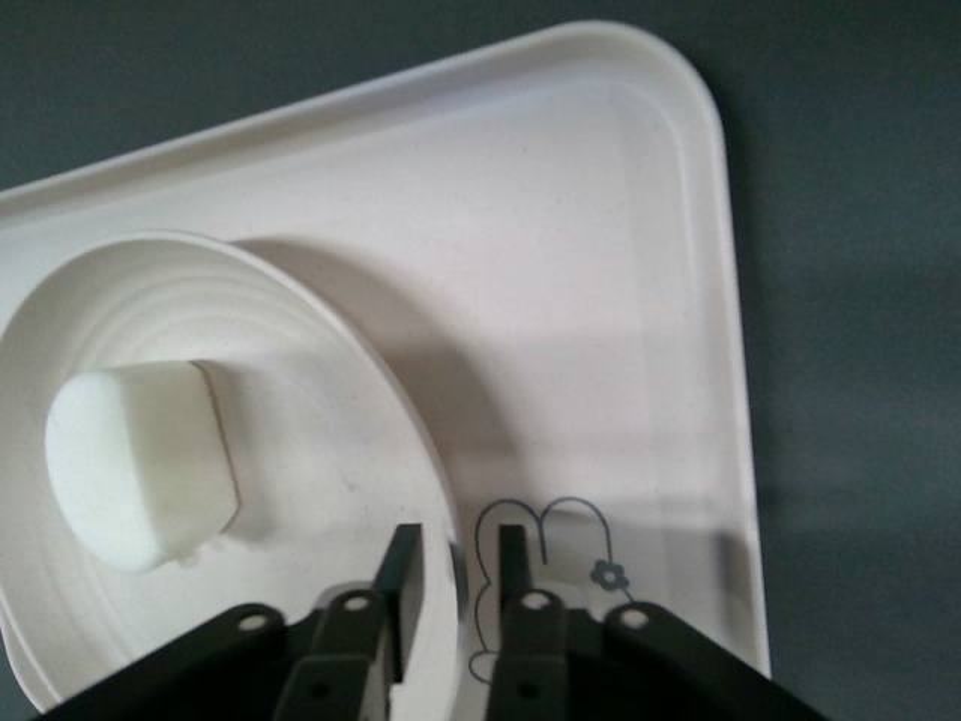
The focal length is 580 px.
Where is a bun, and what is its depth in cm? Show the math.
Location: (144, 467)
Edges: (111, 368), (166, 562)
Span in pixels = √((166 - 111)² + (562 - 368)²) = 202 px
Actual span ≈ 5.8 cm
Distance = focal length × actual span / span in pixels = 580 × 5.8 / 202 = 16.7 cm
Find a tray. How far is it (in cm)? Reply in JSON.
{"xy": [571, 272], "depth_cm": 15.1}
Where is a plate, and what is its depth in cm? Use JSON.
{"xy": [299, 331], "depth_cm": 17.6}
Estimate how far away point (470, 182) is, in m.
0.16
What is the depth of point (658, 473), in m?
0.15
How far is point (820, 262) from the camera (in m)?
0.13
